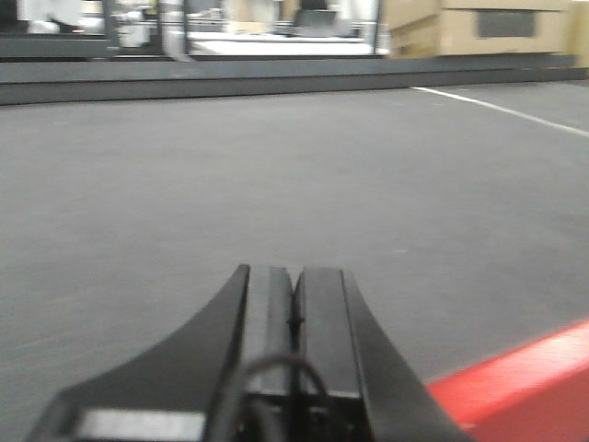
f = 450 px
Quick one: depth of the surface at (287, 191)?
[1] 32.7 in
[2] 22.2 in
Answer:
2
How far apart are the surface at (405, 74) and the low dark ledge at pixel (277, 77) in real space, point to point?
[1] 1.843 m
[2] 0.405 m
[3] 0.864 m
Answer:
2
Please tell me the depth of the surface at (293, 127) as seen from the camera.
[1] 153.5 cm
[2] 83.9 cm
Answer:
2
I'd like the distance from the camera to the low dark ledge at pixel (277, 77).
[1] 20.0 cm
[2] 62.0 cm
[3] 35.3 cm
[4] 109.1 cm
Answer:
4
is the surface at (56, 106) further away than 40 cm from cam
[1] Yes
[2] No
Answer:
1
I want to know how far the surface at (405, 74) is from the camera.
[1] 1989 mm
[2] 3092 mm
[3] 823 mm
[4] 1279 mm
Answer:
4
